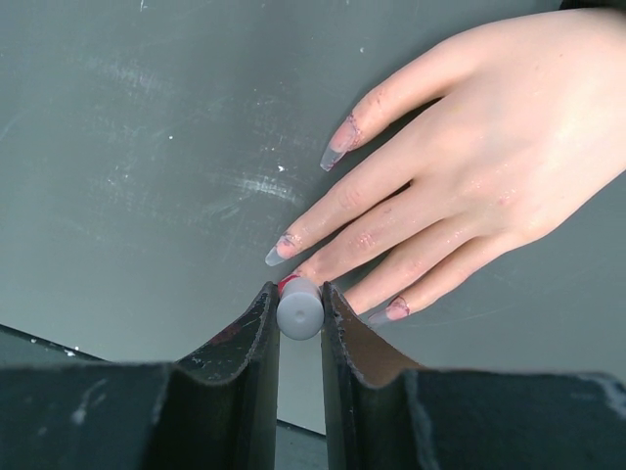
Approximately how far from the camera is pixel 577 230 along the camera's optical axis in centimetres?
18.2

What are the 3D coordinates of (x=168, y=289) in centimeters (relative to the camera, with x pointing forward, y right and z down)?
(20.2, -7.6, 2.7)

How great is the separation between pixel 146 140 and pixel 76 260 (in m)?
0.076

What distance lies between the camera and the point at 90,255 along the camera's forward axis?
0.200m

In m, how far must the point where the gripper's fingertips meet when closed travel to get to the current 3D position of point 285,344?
0.060

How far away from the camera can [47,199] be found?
0.640 feet

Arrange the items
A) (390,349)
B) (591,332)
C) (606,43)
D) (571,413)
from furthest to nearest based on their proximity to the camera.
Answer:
(591,332) → (606,43) → (390,349) → (571,413)

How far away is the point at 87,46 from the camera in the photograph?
17.7cm

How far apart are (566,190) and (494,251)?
3.4 centimetres

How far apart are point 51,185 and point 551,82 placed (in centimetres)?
22.6

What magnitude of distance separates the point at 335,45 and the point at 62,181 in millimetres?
150

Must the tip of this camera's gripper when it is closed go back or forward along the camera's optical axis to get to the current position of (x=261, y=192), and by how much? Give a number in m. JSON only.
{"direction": "forward", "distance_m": 0.038}

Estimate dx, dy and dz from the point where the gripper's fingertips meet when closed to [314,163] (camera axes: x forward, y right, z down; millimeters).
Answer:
(33, 4, -56)

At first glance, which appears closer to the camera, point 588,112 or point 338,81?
point 588,112

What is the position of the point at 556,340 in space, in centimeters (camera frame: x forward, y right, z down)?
(19.5, 12.5, 5.2)

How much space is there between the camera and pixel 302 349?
0.087 meters

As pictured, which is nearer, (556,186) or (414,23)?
(556,186)

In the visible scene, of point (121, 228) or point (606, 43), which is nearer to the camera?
point (606, 43)

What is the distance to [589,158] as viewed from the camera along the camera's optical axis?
136 mm

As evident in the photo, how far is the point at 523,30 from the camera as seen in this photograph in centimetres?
13.7

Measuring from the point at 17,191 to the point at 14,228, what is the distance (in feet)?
0.067

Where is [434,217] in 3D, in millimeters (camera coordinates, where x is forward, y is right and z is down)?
(152, 48, -8)

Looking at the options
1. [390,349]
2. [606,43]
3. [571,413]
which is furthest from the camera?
[606,43]

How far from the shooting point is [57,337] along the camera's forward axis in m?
0.213

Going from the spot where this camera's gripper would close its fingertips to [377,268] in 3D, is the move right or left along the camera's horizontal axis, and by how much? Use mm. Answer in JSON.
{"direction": "right", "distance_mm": 32}

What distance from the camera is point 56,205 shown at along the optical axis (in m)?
0.195

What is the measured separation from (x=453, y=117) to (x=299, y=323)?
0.095 metres
